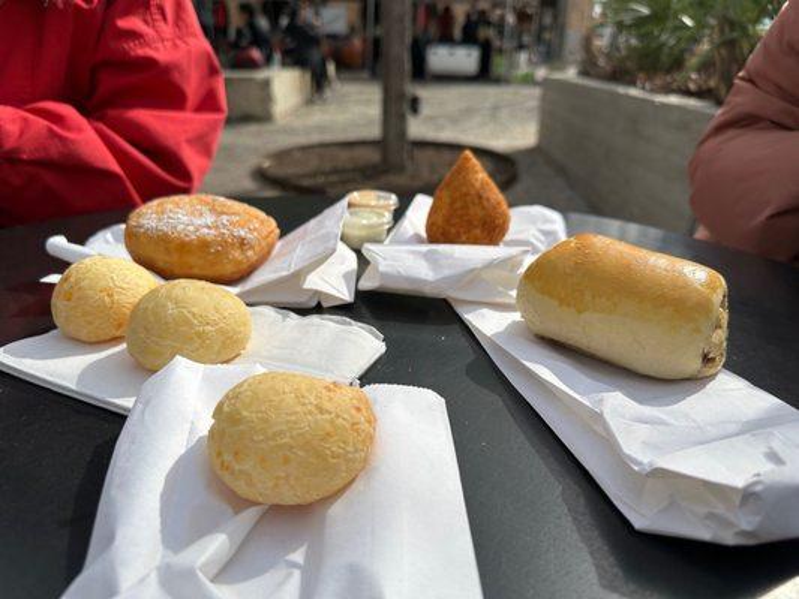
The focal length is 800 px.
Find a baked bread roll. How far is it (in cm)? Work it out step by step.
Pixel: (628, 306)
Edge pixels: (522, 276), (726, 334)
Size in the image = √((726 − 522)² + (334 − 276)²) = 212 px
Actual size ≈ 11.1 cm
Distance = focal length × actual size ÷ size in the image = 800 × 11.1 ÷ 212 = 41.9 cm
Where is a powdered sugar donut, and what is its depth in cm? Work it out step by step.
Pixel: (200, 237)
Edge pixels: (125, 234), (276, 240)
Size in the image = √((276 − 125)² + (240 − 234)²) = 151 px
Actual size ≈ 9.7 cm
Distance = focal length × actual size ÷ size in the image = 800 × 9.7 ÷ 151 = 51.4 cm
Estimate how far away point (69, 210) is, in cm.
65.9
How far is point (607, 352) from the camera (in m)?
0.423
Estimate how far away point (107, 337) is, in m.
0.439
